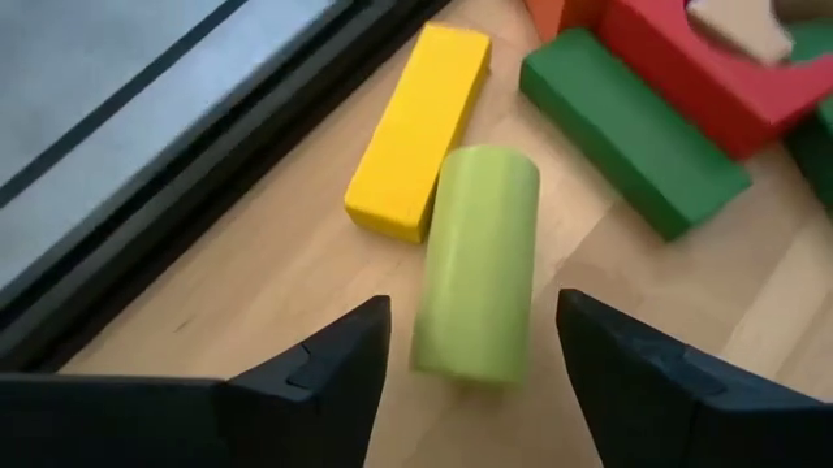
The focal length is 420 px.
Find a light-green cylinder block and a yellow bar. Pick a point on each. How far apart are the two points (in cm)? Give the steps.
Light-green cylinder block: pixel (478, 264), depth ≈ 10.6 cm
Yellow bar: pixel (419, 128), depth ≈ 13.5 cm
Gap across the image ≈ 4.4 cm
Depth gap = 13.5 - 10.6 = 2.9 cm
Distance = √(gap across the image² + depth gap²) = √(4.4² + 2.9²) = 5.3 cm
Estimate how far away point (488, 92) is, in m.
0.155
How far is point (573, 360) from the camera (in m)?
0.094
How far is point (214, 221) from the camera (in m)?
0.149
